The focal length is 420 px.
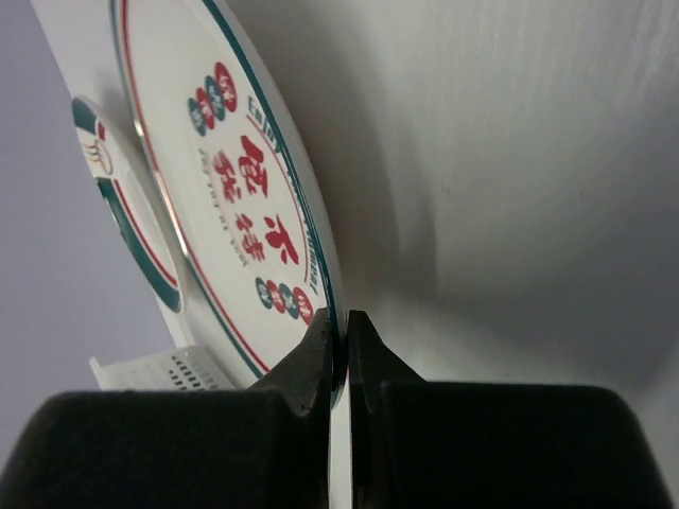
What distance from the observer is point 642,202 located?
0.07m

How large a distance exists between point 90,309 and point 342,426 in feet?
1.64

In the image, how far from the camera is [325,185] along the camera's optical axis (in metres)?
0.15

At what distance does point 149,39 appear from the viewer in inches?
8.13

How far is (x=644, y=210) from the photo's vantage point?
76mm

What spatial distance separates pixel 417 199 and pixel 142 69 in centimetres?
19.4

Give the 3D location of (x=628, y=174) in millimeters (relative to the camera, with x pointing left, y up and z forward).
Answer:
(-52, 15, 76)

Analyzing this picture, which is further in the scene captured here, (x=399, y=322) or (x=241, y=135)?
(x=241, y=135)

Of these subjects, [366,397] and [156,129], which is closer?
[366,397]

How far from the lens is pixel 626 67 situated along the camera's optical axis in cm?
6.9

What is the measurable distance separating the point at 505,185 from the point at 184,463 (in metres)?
0.09

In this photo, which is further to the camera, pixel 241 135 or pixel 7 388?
pixel 7 388

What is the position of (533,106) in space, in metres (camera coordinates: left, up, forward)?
(-0.038, 0.031, 0.084)

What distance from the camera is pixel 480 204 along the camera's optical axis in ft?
0.34

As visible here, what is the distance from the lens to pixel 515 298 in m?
0.11

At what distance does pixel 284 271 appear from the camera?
7.79 inches

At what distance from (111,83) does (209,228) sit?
17.2 centimetres

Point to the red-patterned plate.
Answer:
(228, 202)
